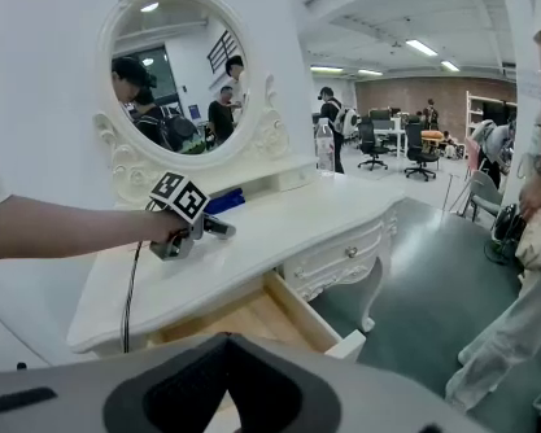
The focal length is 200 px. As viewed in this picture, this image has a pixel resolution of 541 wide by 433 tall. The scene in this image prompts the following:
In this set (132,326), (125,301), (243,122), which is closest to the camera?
(132,326)

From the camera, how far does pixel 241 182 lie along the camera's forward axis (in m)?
0.62

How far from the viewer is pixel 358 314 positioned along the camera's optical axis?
2.964ft

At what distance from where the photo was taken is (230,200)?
66.7 cm

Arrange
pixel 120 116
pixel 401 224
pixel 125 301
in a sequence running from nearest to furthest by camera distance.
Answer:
pixel 125 301
pixel 120 116
pixel 401 224

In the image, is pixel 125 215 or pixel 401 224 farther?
pixel 401 224

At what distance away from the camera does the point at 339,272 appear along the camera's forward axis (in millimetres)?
557

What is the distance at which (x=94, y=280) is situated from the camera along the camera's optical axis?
0.37 meters

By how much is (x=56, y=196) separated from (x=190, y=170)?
47.0 cm

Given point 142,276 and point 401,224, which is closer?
point 142,276

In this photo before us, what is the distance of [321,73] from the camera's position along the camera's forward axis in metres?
4.49

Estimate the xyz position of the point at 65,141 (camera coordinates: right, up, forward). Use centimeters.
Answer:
(-60.6, 25.7, 38.6)

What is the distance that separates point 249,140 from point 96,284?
2.222 feet

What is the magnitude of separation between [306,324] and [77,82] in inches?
35.11

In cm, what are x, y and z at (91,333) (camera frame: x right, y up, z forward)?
(-32.1, -21.5, 22.5)

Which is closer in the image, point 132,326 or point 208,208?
point 132,326

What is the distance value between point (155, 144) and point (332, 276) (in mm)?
668

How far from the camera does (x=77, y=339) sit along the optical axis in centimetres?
20.9

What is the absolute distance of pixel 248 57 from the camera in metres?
0.62

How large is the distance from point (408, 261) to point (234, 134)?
1.53 m

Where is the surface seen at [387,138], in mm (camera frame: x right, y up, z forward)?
(2999, 1996, 4715)

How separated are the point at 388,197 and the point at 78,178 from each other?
96.8 cm

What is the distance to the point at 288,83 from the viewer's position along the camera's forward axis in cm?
73.8
